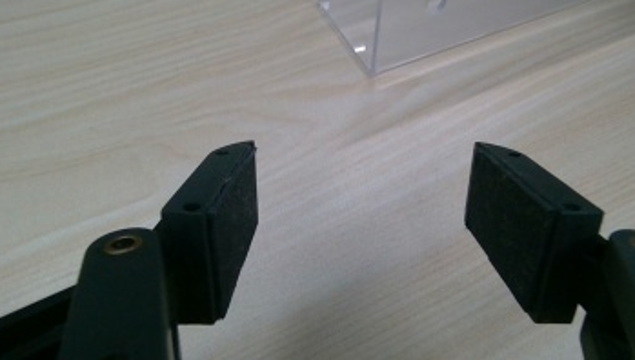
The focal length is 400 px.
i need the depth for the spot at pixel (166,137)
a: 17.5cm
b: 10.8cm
a
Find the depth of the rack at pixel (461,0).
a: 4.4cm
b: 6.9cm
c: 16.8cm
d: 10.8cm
c
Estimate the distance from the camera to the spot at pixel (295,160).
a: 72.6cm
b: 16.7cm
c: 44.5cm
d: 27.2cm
b
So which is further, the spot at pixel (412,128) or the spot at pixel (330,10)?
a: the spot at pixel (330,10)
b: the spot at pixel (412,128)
a
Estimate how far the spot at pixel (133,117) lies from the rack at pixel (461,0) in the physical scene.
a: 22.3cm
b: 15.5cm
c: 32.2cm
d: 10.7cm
b
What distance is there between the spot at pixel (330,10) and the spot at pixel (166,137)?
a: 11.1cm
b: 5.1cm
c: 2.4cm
a
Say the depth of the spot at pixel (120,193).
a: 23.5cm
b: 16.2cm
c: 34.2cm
b
